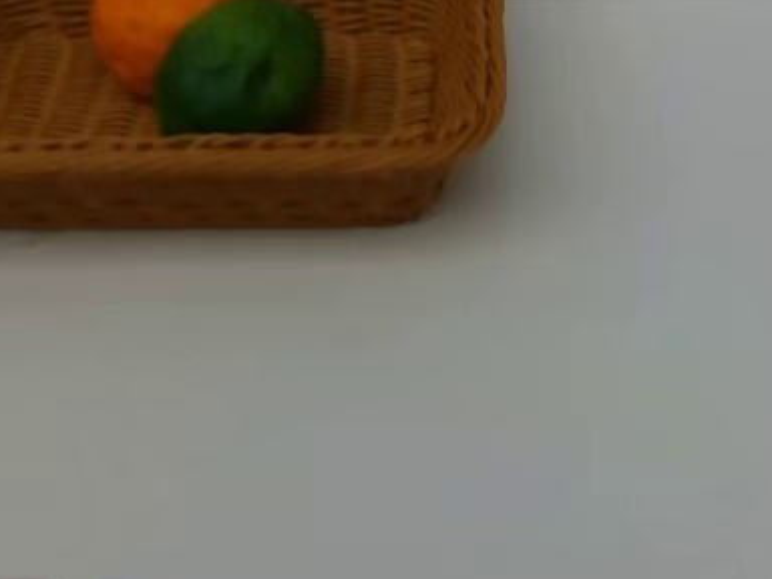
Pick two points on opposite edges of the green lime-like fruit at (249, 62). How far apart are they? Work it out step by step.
Physical size: about 7.0 cm
Edge pixels: (160, 64), (321, 61)
Size in the image = sqrt((321 - 160)^2 + (64 - 61)^2) = 161 px
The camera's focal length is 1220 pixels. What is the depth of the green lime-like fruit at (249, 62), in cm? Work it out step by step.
Depth = focal length * physical size / size in the image = 1220 * 7.0 / 161 = 53.0 cm
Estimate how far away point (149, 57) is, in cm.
57.3
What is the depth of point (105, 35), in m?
0.579
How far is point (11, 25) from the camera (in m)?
0.651
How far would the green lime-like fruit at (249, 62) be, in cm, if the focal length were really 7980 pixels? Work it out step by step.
Depth = focal length * physical size / size in the image = 7980 * 7.0 / 161 = 347.0 cm
